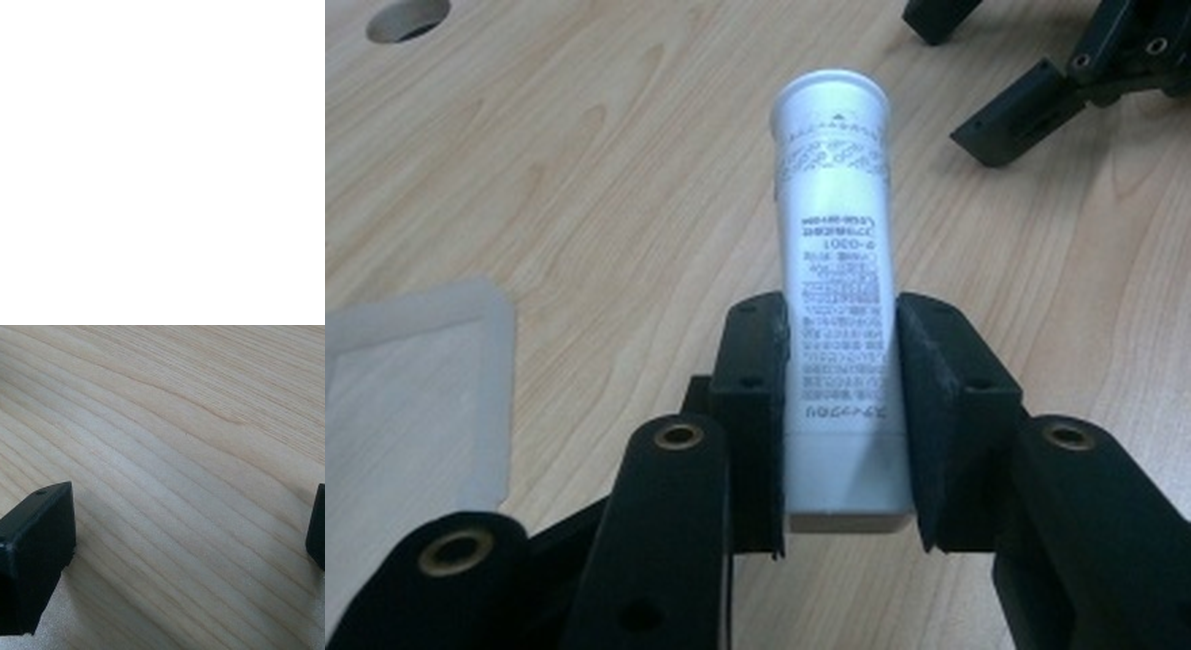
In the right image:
Q: Which is closest to the camera between the spot at column 572, row 88 and the white tube at column 837, row 272?
A: The white tube at column 837, row 272
Q: Which is closest to the camera between the spot at column 858, row 228 and the spot at column 545, row 99?
A: The spot at column 858, row 228
Q: Which is closest to the camera between the spot at column 572, row 33 and the spot at column 1084, row 266?
A: The spot at column 1084, row 266
Q: Which is closest to the camera between the spot at column 431, row 456 and the spot at column 1057, row 467?
A: The spot at column 1057, row 467
Q: Roughly how far is the spot at column 572, row 33 from the white tube at column 837, row 272 in the actual scene? Answer in metres. Roughly is fine.
A: ~0.28 metres
